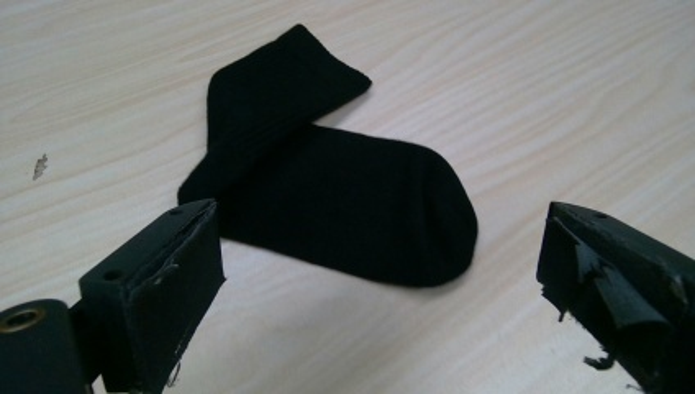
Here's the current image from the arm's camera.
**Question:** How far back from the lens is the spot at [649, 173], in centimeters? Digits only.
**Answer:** 21.5

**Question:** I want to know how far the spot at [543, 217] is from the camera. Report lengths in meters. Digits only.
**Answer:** 0.197

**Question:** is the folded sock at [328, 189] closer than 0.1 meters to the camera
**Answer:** No

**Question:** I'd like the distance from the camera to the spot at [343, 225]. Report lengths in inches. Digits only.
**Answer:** 7.3

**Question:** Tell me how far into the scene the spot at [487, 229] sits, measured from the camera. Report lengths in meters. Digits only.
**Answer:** 0.192

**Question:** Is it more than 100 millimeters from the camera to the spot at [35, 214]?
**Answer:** Yes

